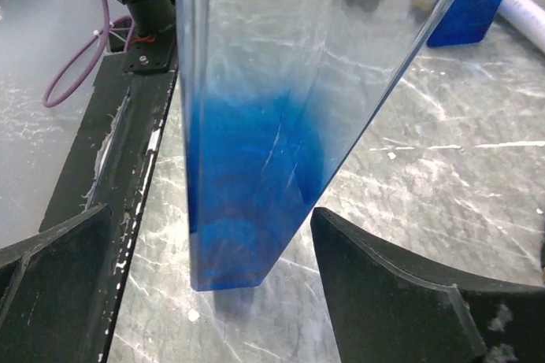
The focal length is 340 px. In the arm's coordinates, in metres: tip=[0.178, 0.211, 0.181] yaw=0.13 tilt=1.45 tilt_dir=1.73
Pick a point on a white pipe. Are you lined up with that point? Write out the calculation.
White pipe: pixel (524, 13)
Spot straight below the gripper: (258, 303)
Gap right in the picture: about 0.308 m
Gap up in the picture: about 0.280 m
Picture right, in the arm's axes = (cos(yaw), sin(yaw)) = (cos(0.13), sin(0.13)) = (0.992, 0.130)
Picture up, in the arm's axes = (-sin(yaw), cos(yaw)) = (-0.130, 0.992)
Move = gap right * picture right + gap up * picture up = 0.308 * (0.992, 0.130) + 0.280 * (-0.130, 0.992) = (0.269, 0.318) m
New position = tip + move = (0.178, 0.211) + (0.269, 0.318) = (0.447, 0.529) m
Length of the move = sqrt(0.269^2 + 0.318^2) = 0.417 m
Lined up (within 0.02 m)? 0.417 >= 0.02, so no
